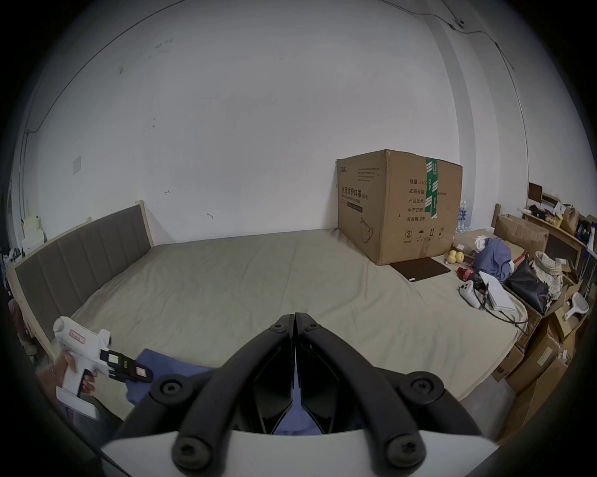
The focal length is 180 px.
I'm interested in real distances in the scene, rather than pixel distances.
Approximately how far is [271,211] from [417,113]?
149.2 centimetres

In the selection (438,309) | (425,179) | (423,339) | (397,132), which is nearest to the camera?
(423,339)

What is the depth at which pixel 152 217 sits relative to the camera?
1080 mm

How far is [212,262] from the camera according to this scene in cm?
82.5

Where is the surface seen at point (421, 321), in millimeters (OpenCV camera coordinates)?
(362, 242, 402)

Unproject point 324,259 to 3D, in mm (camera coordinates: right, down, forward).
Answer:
(122, 97, 817)

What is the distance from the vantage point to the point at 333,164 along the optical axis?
1.14 m

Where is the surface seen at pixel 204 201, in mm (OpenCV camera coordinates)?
(-663, -264, 1112)

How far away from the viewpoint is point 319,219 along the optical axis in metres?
1.26

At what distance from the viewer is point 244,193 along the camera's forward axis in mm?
1136

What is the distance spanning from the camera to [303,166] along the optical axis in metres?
1.12

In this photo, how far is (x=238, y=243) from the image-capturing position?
107.5 cm

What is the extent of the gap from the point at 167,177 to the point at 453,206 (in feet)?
5.96

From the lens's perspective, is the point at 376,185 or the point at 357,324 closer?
the point at 357,324

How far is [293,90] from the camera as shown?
36.05 inches

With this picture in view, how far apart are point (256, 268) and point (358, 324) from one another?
1.610 ft

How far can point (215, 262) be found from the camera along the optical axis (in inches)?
32.69

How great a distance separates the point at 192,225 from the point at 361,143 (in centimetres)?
136.3

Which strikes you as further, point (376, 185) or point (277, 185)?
point (277, 185)

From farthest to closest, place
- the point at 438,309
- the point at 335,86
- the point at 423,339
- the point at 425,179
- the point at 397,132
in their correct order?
the point at 397,132 → the point at 335,86 → the point at 425,179 → the point at 438,309 → the point at 423,339

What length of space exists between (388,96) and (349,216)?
1.06 metres

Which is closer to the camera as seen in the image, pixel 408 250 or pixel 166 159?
pixel 408 250

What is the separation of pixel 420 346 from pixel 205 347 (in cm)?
55.6
